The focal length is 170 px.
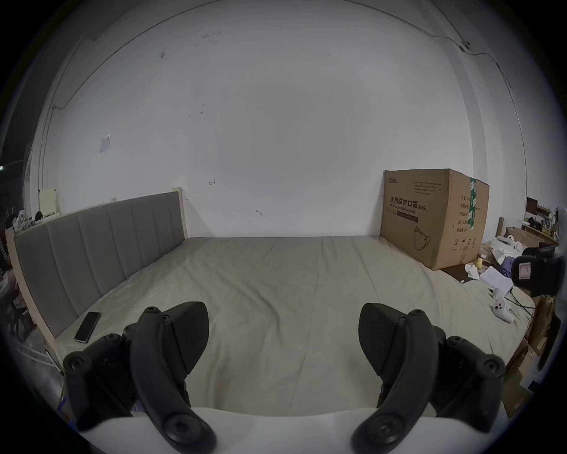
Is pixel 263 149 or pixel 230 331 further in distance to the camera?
pixel 263 149

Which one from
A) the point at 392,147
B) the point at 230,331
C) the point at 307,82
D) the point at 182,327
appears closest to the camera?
the point at 182,327

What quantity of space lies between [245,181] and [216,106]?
0.618 metres

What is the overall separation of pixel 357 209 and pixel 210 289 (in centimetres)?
106.1

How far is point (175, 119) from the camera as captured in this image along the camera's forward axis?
943 mm

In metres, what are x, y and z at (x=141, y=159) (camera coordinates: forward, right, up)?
(1.007, -1.199, 0.575)

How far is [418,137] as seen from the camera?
38.21 inches

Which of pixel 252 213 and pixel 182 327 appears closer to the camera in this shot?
pixel 182 327

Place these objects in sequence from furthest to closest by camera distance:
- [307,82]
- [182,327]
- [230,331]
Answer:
1. [307,82]
2. [230,331]
3. [182,327]

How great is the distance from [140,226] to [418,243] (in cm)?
148.7

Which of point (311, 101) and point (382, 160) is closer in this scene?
point (311, 101)

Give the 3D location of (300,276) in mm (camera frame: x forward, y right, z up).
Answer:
(647, 66, -194)

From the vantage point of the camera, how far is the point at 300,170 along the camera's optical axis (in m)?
1.075

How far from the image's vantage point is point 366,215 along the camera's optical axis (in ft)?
3.787

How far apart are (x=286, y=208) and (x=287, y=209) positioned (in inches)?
0.58

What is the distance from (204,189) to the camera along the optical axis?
1099mm

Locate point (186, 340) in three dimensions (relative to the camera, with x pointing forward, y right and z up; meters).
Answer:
(0.065, -0.050, -0.059)

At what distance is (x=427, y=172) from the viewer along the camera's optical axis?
0.627m

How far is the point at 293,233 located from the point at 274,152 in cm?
57.5

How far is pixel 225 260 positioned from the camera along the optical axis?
78.5 centimetres

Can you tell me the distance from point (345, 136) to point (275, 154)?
506 mm

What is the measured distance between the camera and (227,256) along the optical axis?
32.69 inches

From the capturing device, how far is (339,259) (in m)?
0.787
